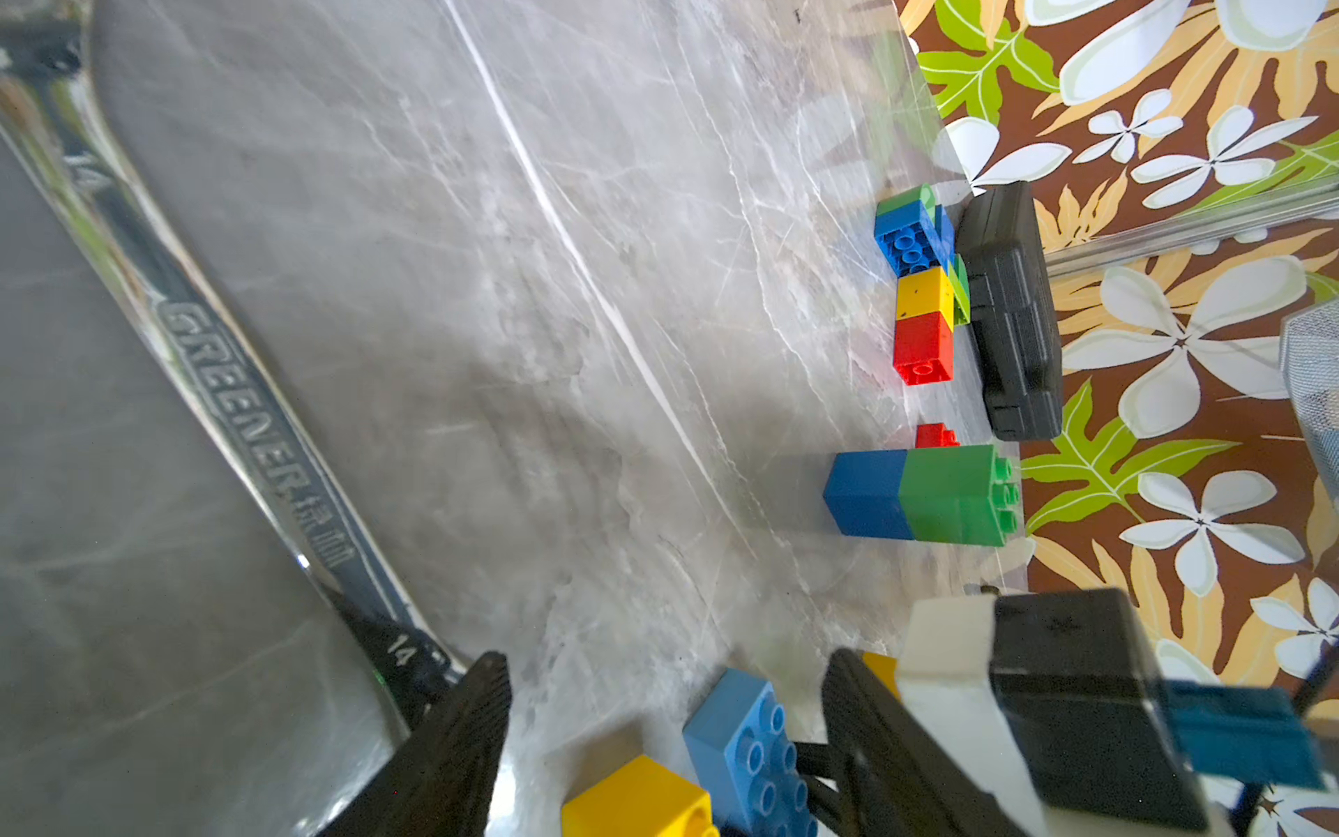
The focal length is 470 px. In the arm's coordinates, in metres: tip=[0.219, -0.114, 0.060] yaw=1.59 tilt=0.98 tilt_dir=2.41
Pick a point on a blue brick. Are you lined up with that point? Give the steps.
Blue brick: at (741, 751)
Spot straight below the gripper: (533, 634)
Gap right in the picture ≈ 0.066 m
Gap up in the picture ≈ -0.041 m
Picture right, in the arm's axes = (cos(yaw), sin(yaw)) = (cos(1.59), sin(1.59)) = (-0.019, 1.000)
Picture up, in the arm's axes = (-sin(yaw), cos(yaw)) = (-1.000, -0.019)
Move = gap right * picture right + gap up * picture up = 0.066 * (-0.019, 1.000) + (-0.041) * (-1.000, -0.019) = (0.040, 0.067) m
Target = tip + move = (0.219, -0.114) + (0.040, 0.067) = (0.259, -0.047) m
Length of the move = sqrt(0.040^2 + 0.067^2) = 0.078 m
Lined up (within 0.02 m)? 0.078 >= 0.02, so no
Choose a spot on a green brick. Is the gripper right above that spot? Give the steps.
Green brick: at (959, 492)
Spot straight below the gripper: (533, 634)
Gap right in the picture ≈ 0.173 m
Gap up in the picture ≈ 0.038 m
Picture right, in the arm's axes = (cos(yaw), sin(yaw)) = (cos(1.59), sin(1.59)) = (-0.019, 1.000)
Picture up, in the arm's axes = (-sin(yaw), cos(yaw)) = (-1.000, -0.019)
Move = gap right * picture right + gap up * picture up = 0.173 * (-0.019, 1.000) + 0.038 * (-1.000, -0.019) = (-0.041, 0.172) m
Target = tip + move = (0.219, -0.114) + (-0.041, 0.172) = (0.178, 0.058) m
Length of the move = sqrt((-0.041)^2 + 0.172^2) = 0.177 m
Lined up (within 0.02 m)? 0.177 >= 0.02, so no
